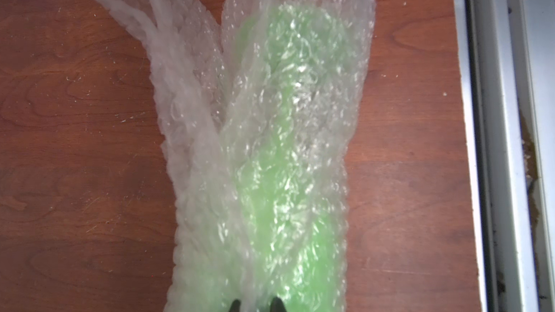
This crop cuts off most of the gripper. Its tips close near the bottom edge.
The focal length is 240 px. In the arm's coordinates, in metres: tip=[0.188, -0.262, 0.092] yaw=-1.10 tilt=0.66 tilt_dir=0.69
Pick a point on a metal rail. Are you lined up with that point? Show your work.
Metal rail: at (533, 171)
Spot straight below the gripper: (259, 305)
Error right in the picture: about 0.170 m
Error up in the picture: about 0.059 m
Picture right, in the arm's axes = (cos(yaw), sin(yaw)) = (cos(-1.10), sin(-1.10)) = (0.454, -0.891)
Picture up, in the arm's axes = (-sin(yaw), cos(yaw)) = (0.891, 0.454)
Move = error right * picture right + error up * picture up = 0.170 * (0.454, -0.891) + 0.059 * (0.891, 0.454) = (0.130, -0.125) m
Goal = tip + move = (0.188, -0.262) + (0.130, -0.125) = (0.318, -0.387) m
Length of the move = sqrt(0.130^2 + (-0.125)^2) = 0.180 m
Lined up (within 0.02 m)? 0.180 >= 0.02, so no
